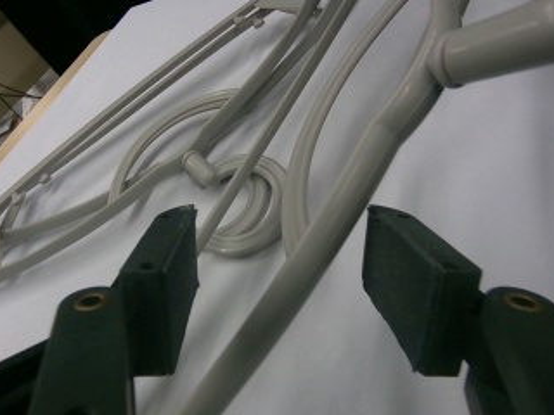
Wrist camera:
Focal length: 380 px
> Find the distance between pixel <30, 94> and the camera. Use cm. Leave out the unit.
146.9
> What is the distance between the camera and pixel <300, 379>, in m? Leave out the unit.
0.156
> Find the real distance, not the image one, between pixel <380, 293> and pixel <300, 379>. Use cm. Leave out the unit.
8.0
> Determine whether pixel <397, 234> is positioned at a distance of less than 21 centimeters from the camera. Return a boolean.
true
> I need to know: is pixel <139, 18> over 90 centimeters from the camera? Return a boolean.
false
